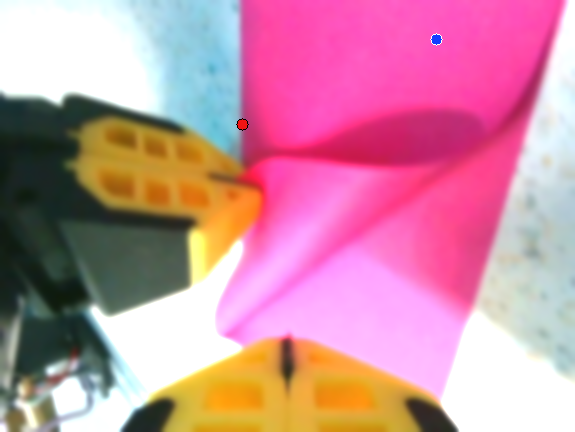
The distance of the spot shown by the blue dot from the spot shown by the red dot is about 7.8cm.
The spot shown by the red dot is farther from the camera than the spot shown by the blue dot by 5.7cm.
